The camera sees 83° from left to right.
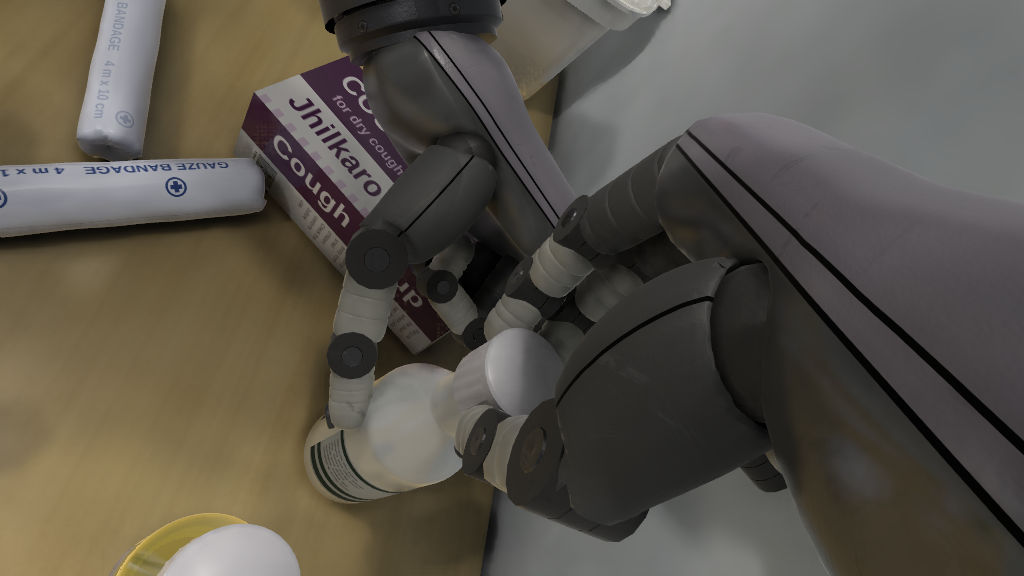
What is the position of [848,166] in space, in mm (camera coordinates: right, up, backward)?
(46, 16, -78)

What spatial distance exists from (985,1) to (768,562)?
0.190 metres

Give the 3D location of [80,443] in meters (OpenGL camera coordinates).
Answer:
(-0.163, -0.059, -0.219)

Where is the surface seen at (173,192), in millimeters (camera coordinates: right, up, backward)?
(-147, 41, -250)

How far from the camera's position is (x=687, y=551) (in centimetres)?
19.6

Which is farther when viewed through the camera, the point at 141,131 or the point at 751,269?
the point at 141,131

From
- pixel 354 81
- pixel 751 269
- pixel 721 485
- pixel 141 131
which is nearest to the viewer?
pixel 751 269

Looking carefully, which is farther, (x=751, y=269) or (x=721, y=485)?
(x=721, y=485)

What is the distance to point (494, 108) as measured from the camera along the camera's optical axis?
191 mm

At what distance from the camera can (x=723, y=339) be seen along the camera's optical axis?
0.244 feet

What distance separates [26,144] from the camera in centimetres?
24.7

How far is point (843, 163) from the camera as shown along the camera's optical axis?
0.079 meters

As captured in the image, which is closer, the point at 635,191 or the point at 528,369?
the point at 635,191

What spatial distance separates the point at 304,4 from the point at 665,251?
0.316 metres

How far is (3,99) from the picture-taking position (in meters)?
0.248

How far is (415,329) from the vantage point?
297 millimetres

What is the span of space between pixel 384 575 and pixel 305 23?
31.6 centimetres

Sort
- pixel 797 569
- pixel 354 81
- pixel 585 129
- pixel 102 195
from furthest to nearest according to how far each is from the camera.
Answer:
pixel 585 129 → pixel 354 81 → pixel 102 195 → pixel 797 569

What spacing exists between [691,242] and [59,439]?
0.240 m

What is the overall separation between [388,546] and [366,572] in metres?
0.014

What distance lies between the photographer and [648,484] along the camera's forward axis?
0.087m

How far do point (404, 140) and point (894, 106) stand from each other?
0.564 ft

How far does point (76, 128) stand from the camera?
260mm
